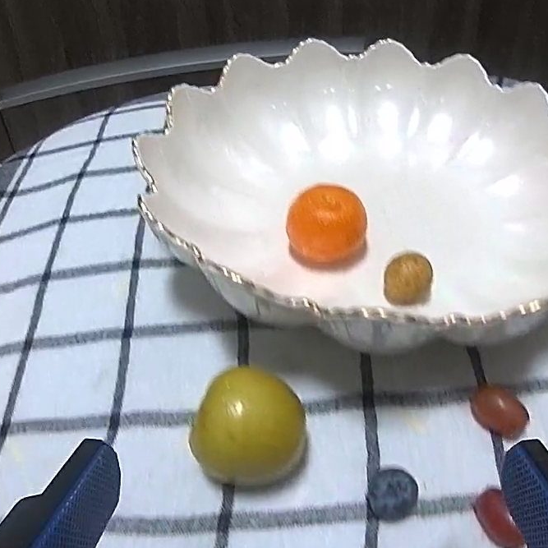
From the camera's viewpoint, the closer of the white scalloped bowl and the yellow-green fruit is the yellow-green fruit.
The width of the yellow-green fruit is 43 mm.
The camera is separated from the dark blueberry located at 391,493 by 190 mm.
